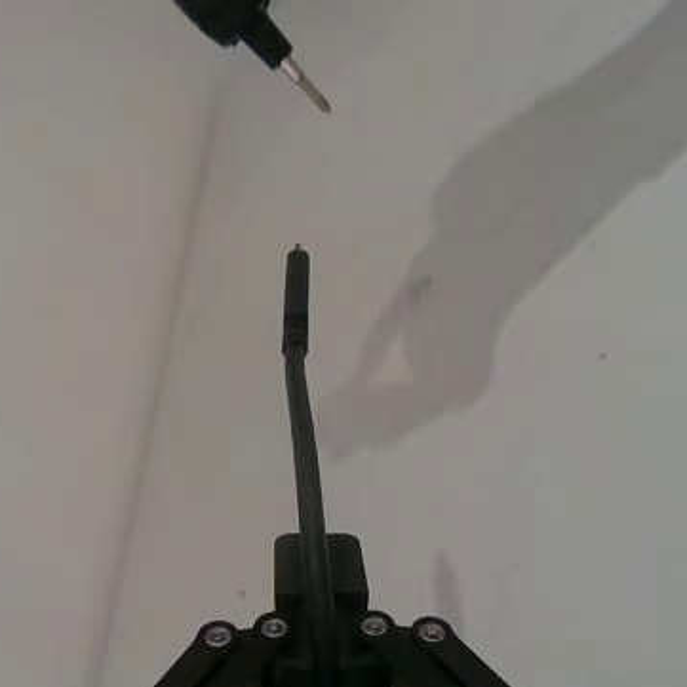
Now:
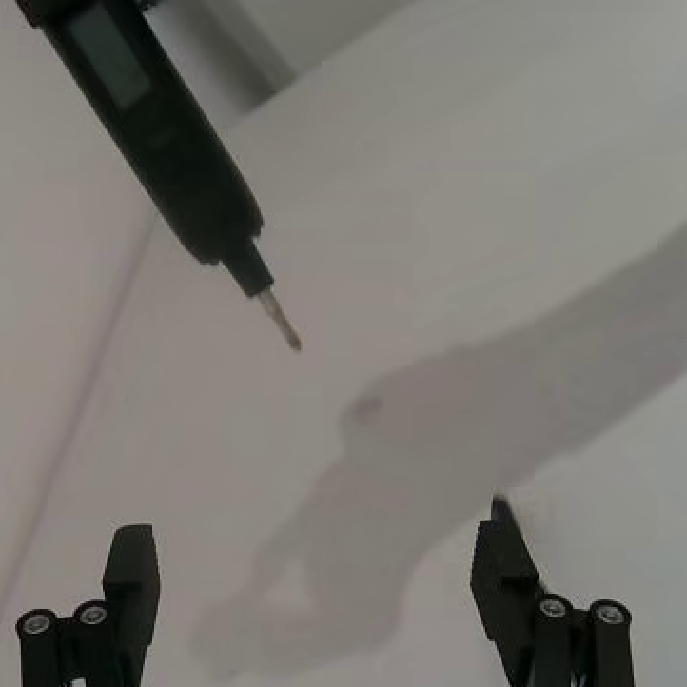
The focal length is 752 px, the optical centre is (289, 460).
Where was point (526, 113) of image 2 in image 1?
out of view
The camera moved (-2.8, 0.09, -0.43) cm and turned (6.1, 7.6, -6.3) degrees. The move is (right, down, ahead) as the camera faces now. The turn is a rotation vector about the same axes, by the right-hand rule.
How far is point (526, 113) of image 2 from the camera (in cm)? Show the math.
Match in image 1: out of view, so can't triangulate
Estimated depth: about 51.8 cm
